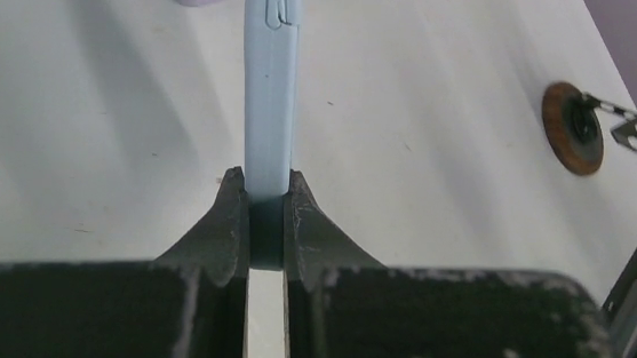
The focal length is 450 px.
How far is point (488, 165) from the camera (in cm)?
35.4
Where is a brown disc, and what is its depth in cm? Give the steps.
Location: (572, 126)
Opposite edges: (554, 84), (590, 174)
Size in the image = √((590 - 554)² + (174 - 84)²) = 97 px
Physical size ≈ 9.1 cm
Distance = focal length × physical size / size in the image = 450 × 9.1 / 97 = 42.2 cm
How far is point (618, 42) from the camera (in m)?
0.570
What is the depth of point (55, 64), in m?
0.209
